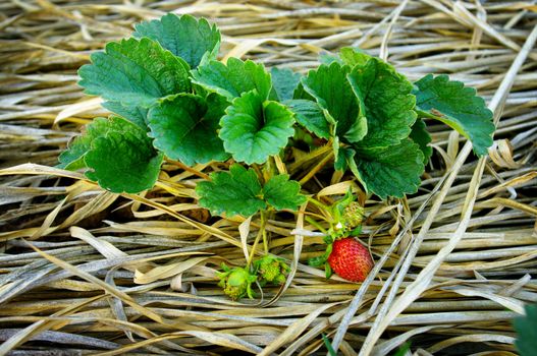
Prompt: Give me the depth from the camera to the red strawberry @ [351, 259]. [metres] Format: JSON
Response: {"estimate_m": 0.524}

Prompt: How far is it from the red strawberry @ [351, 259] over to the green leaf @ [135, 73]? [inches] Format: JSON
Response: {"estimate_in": 7.1}

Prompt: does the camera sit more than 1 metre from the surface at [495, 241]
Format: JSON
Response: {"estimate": false}

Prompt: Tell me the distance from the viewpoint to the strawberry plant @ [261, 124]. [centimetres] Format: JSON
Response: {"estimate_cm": 53.4}

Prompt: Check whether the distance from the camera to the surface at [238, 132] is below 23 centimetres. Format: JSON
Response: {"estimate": false}

